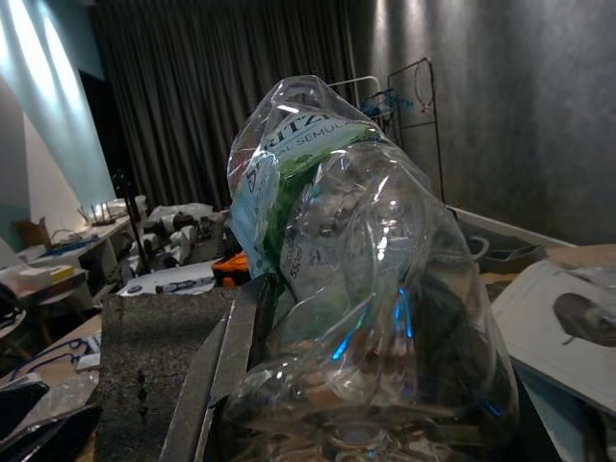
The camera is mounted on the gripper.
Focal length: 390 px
What's farther from the viewpoint: the point at x=218, y=415 or the point at x=293, y=172? Reply in plain English. Out of the point at x=218, y=415 and the point at x=293, y=172, the one further from the camera is the point at x=293, y=172.
What's farther from the viewpoint: the point at x=523, y=250 or the point at x=232, y=162? Reply in plain English. Out of the point at x=523, y=250 and the point at x=232, y=162, the one further from the camera is the point at x=523, y=250.
What's farther from the viewpoint: the point at x=601, y=418 or the point at x=246, y=149? Reply in plain English. Out of the point at x=601, y=418 and the point at x=246, y=149, the one further from the camera is the point at x=601, y=418.
From where this photo was taken, how far away is the point at x=331, y=100? Reply in plain English. The point at x=331, y=100 sits 13 centimetres from the camera.
What's the as-the-crow-flies distance from the point at x=232, y=162 to the point at x=218, y=415? Reply in plain English. A straight line from the point at x=232, y=162 to the point at x=218, y=415 would be 10 centimetres long.
